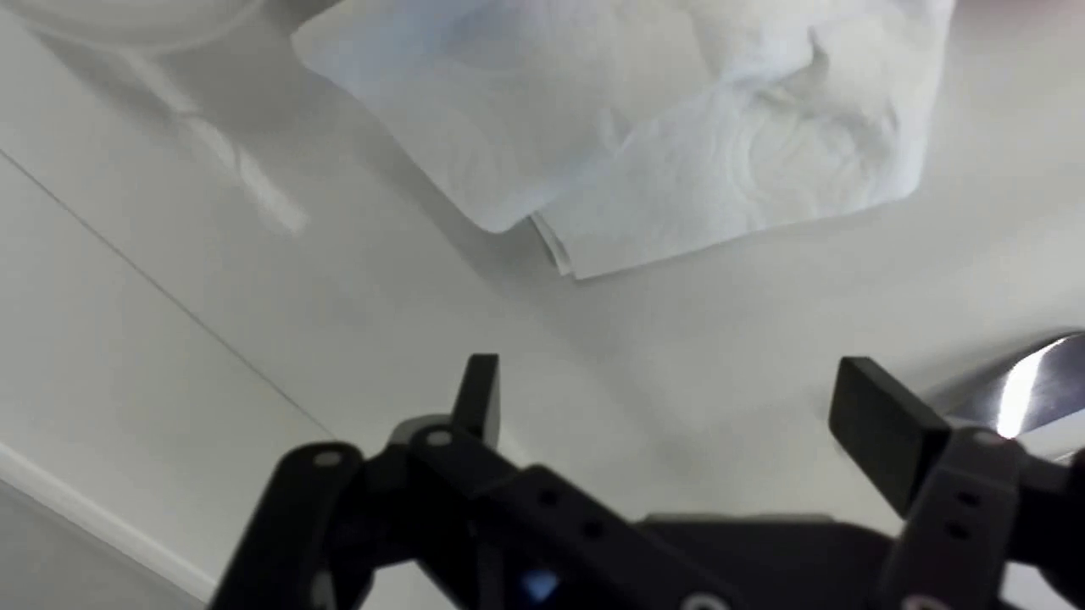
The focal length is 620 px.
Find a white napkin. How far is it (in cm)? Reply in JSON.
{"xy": [668, 125], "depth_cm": 23.1}
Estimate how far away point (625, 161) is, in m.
0.24
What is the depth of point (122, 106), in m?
0.26
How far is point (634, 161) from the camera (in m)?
0.24
